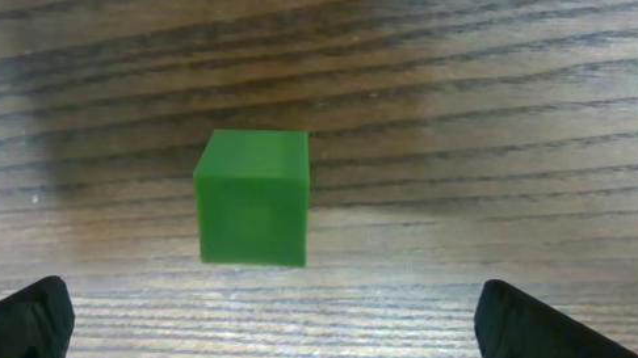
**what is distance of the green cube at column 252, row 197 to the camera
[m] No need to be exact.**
Around 0.10 meters.

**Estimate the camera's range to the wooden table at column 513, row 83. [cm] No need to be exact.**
Roughly 11 centimeters.

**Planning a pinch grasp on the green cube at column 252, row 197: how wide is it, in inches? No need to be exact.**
Maybe 1 inch.

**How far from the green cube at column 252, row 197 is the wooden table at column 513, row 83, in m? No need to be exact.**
About 0.07 meters.

